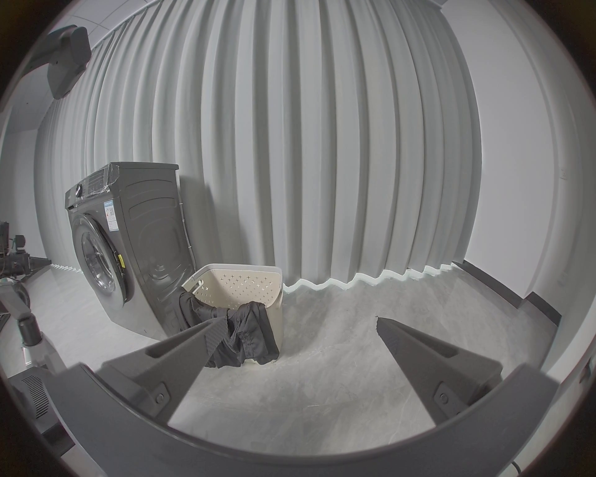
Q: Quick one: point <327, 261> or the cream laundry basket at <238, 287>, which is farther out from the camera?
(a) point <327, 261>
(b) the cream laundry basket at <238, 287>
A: (a)
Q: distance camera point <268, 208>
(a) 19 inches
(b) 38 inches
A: (b)
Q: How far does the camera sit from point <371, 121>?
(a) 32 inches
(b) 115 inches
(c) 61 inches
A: (a)
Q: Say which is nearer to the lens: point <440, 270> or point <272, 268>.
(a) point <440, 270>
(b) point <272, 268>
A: (b)
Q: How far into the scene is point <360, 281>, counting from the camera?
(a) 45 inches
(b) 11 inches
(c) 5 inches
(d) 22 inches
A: (a)
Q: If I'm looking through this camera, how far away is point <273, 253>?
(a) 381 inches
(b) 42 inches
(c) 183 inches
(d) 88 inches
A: (b)
